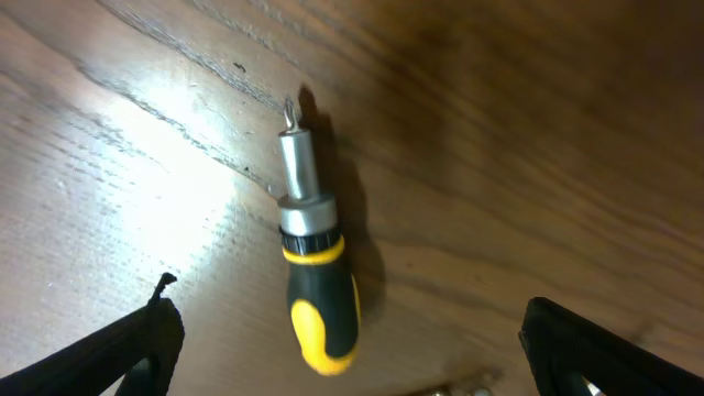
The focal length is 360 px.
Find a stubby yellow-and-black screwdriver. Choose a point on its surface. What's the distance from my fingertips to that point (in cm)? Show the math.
Where the fingertips would meet: at (348, 327), depth ~ 9.5 cm
Stubby yellow-and-black screwdriver: at (323, 298), depth ~ 14.0 cm
Ahead = object depth - fingertip depth = 14.0 - 9.5 = 4.5 cm
Right of the fingertips ~ -1.0 cm
Down from the fingertips ~ 0.5 cm
Total distance = sqrt(ahead**2 + right**2 + down**2) = sqrt(4.5**2 + (-1.0)**2 + 0.5**2) = 4.6 cm
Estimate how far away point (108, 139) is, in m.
0.14
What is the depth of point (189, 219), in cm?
15.7
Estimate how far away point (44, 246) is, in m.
0.17
